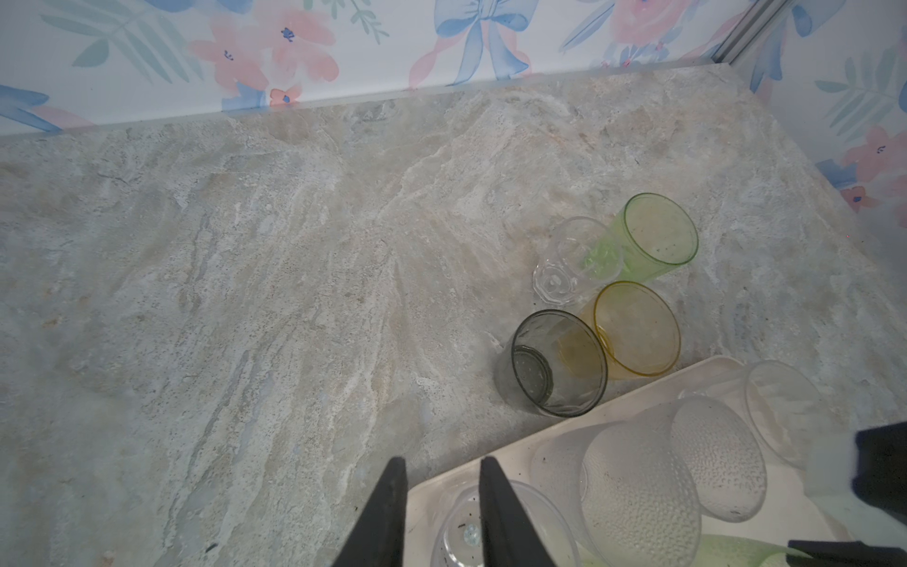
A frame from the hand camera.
Q: If you ran np.flipud on the photo, which side would the tray seen at (789, 518) appear on, left or right?
[A] right [B] left
A: A
Q: Is it true that the part of the tray seen at (789, 518) is anywhere but the left half of the image?
[A] no [B] yes
A: B
